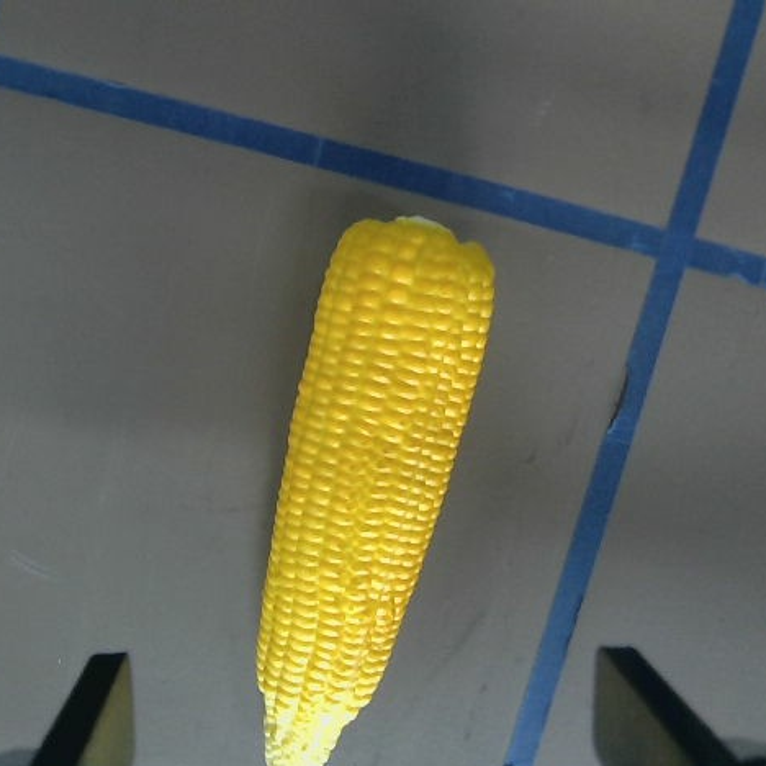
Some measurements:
To be in line with the corn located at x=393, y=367, the fingertips should slide 14 mm to the right.
Moving straight along its axis, the tool tip reaches the level of the corn after 53 mm.
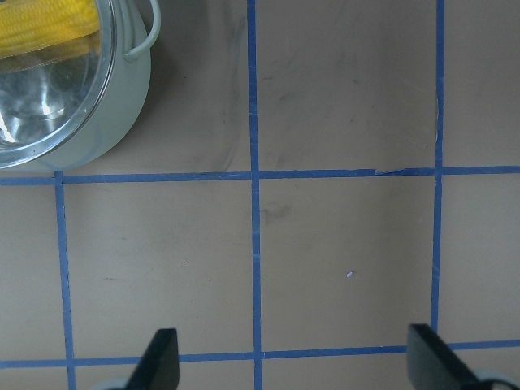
To be in line with the corn located at x=33, y=24, the fingertips should slide 232 mm to the left.
Moving straight along its axis, the tool tip reaches the level of the corn located at x=33, y=24 after 218 mm.
